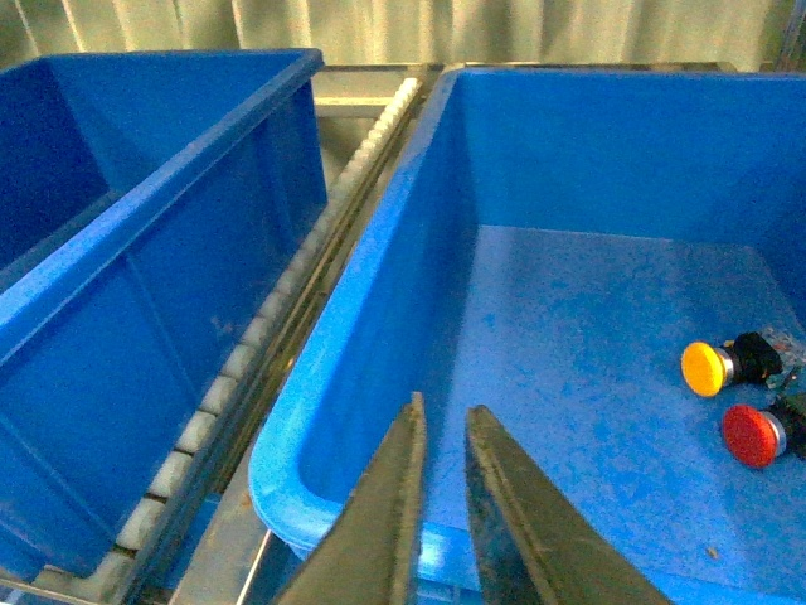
Q1. I need the width of the red button at pixel column 752, row 435.
A1. 3.1 cm

Q2. Checking: how far is the red button at pixel column 752, row 435 from my camera right now?
A2. 31.4 cm

Q3. What's the distance between the red button at pixel column 752, row 435 and the yellow button at pixel column 705, row 368?
A3. 5.8 cm

